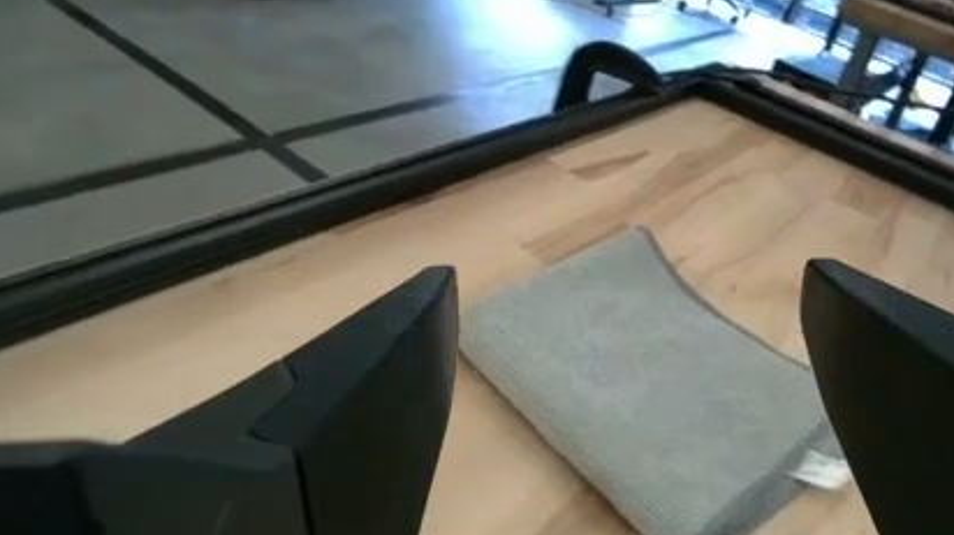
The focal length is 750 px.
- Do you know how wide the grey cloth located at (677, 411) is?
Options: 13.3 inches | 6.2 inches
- 6.2 inches
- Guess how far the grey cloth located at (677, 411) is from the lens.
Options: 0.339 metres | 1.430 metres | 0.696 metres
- 0.339 metres
